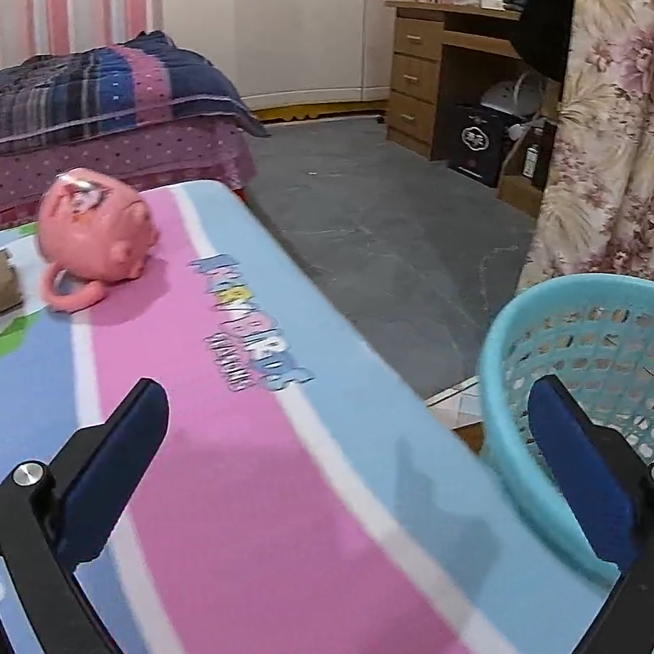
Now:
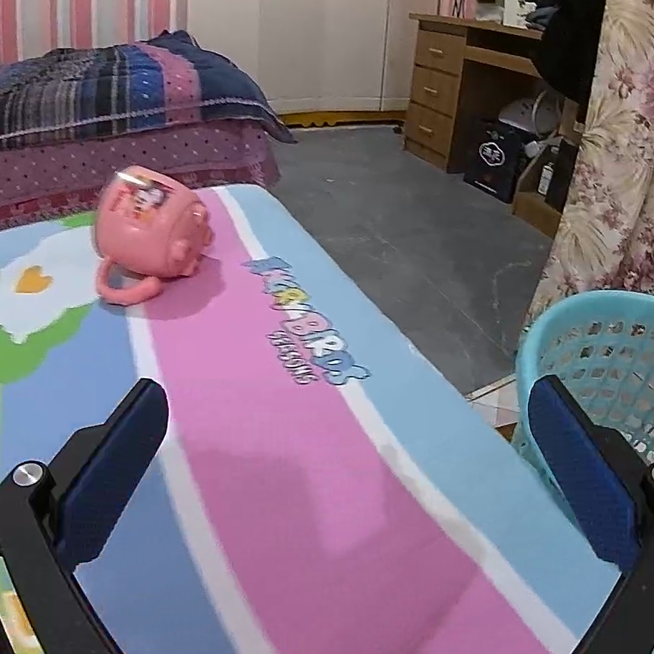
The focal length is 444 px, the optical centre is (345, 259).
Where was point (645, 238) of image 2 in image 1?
[633, 217]
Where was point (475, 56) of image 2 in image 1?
[453, 40]
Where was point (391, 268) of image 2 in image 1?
[375, 259]
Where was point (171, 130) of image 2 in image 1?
[143, 130]
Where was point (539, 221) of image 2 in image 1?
[525, 205]
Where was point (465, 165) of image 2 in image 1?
[449, 152]
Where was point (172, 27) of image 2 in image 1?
[149, 28]
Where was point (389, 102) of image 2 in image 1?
[370, 91]
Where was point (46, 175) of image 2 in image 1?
[21, 183]
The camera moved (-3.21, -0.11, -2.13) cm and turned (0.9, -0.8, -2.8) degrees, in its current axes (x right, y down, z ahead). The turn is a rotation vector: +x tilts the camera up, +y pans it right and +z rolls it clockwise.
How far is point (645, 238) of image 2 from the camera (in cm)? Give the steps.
Match in image 1: (633, 217)
Lens distortion: too large to triangulate
Estimated depth ≈ 73.1 cm
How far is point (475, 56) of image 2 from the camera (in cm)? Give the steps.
Match in image 1: (453, 40)
Lens distortion: too large to triangulate
Estimated depth ≈ 171.4 cm
